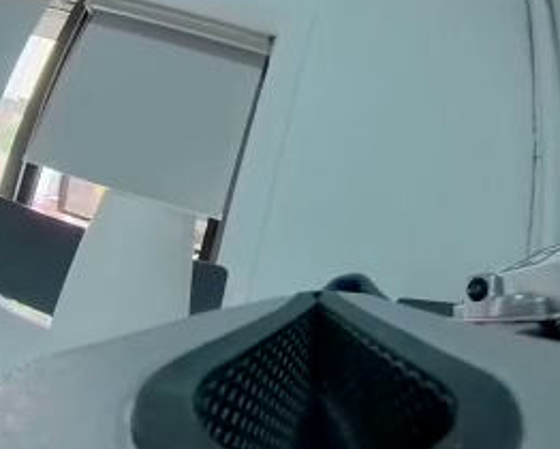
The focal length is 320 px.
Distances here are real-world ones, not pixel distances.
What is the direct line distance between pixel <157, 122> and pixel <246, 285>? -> 602 mm
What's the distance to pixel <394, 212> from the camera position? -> 946 mm
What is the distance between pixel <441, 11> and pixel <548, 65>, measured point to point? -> 551 mm
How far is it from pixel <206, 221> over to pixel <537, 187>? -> 1205 mm
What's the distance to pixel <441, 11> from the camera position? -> 958 mm
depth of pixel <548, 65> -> 969 mm
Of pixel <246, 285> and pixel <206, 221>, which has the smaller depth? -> pixel <246, 285>
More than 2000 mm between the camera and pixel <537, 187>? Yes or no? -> no
